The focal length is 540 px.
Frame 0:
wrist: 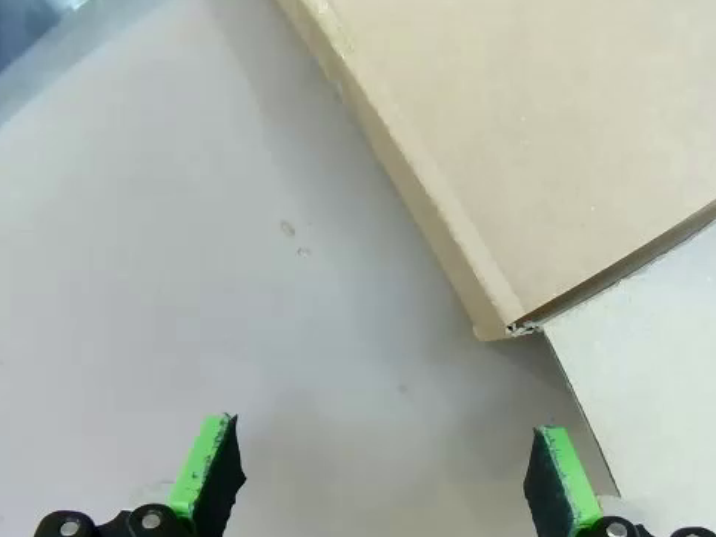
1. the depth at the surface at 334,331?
243 mm
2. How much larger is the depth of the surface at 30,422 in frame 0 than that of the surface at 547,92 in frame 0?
118 mm
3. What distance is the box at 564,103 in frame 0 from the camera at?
139 mm
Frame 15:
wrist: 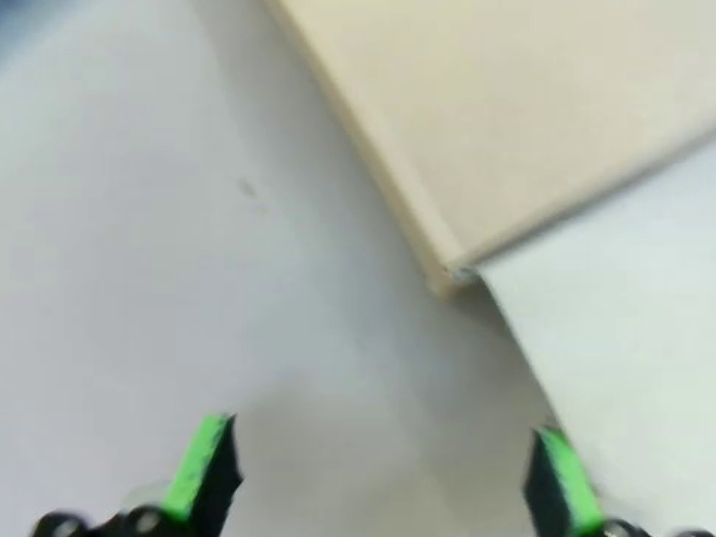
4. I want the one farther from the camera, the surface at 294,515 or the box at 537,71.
The surface at 294,515
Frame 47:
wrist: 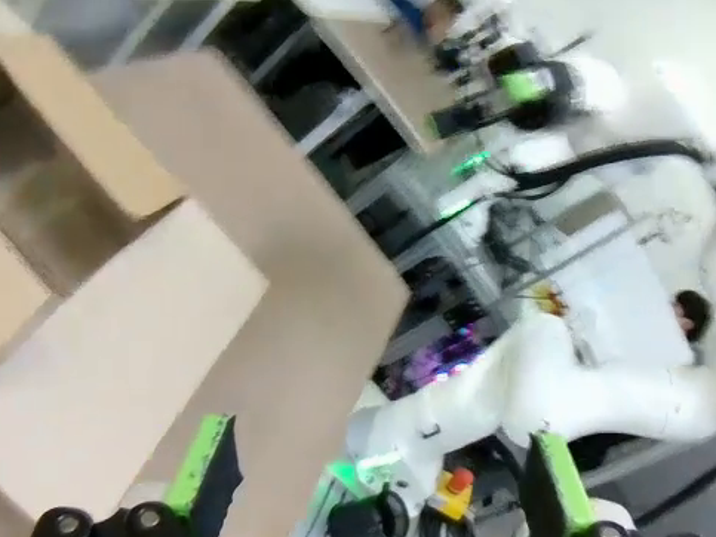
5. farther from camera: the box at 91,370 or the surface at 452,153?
The surface at 452,153
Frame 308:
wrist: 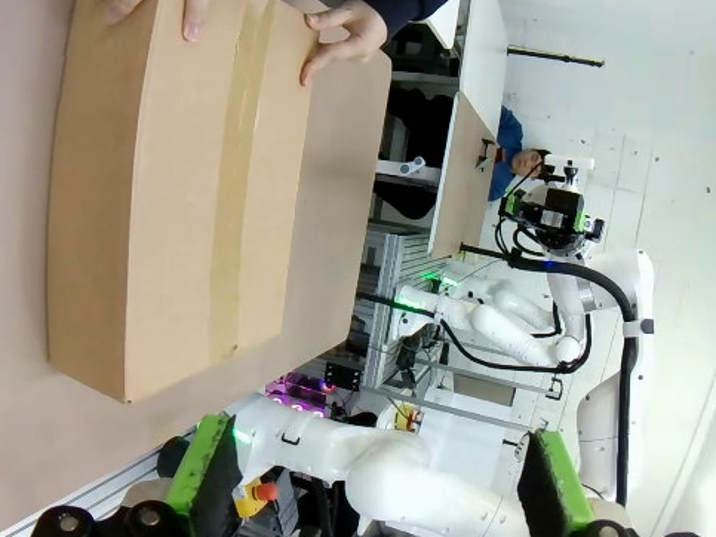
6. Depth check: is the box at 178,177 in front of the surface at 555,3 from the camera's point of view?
Yes
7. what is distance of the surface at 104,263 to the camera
376 mm
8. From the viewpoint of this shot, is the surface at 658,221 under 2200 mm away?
No
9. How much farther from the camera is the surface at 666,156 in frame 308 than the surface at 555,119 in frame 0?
3045 mm
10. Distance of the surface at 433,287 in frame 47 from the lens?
2156 mm
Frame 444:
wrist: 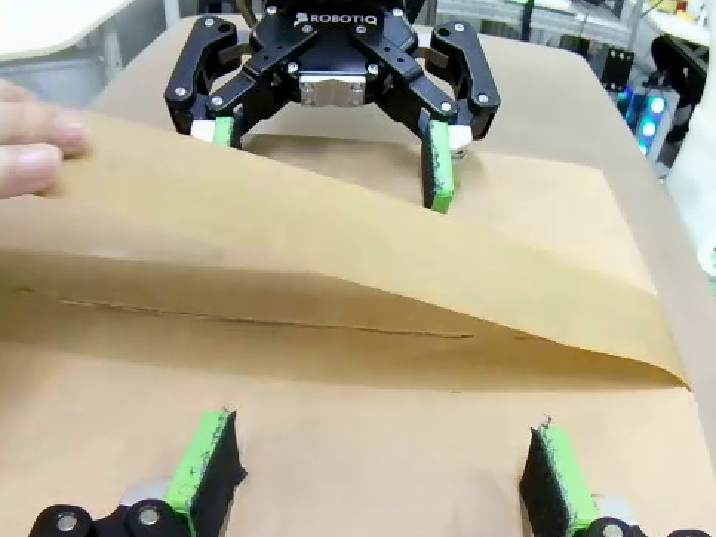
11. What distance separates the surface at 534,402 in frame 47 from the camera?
672 mm
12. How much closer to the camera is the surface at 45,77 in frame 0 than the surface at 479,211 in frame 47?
1517 mm
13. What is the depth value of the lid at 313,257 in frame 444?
161 mm
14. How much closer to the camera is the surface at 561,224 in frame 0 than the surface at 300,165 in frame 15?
118 mm
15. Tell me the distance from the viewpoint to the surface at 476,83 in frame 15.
138 mm
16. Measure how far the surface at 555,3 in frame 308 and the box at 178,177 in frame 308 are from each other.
3471 mm
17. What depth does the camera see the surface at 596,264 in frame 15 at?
134 mm
